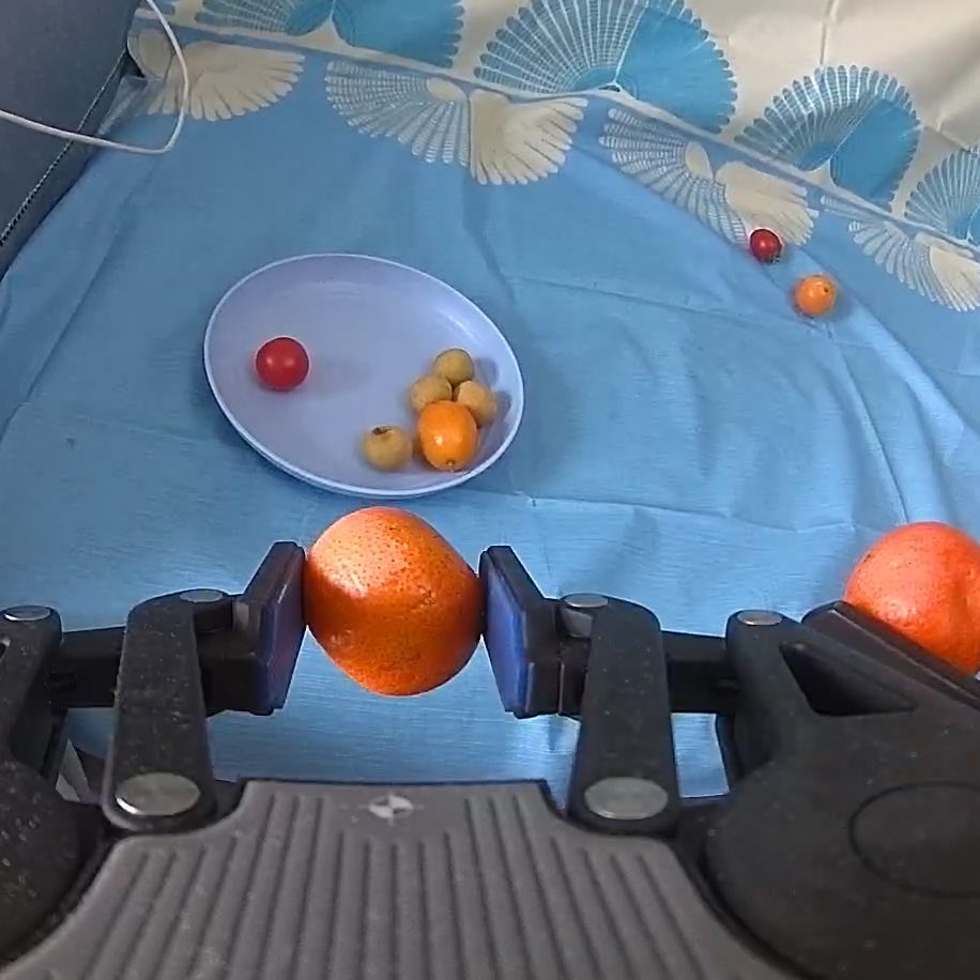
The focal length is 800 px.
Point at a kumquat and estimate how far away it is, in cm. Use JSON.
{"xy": [449, 432], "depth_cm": 43.7}
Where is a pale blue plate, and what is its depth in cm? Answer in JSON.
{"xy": [335, 320], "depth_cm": 50.6}
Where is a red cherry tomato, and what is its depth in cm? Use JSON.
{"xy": [281, 363], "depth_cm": 45.0}
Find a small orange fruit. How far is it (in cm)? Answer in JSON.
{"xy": [813, 293], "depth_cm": 62.3}
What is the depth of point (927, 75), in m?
0.705
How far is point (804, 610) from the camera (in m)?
0.426
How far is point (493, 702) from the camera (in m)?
0.360
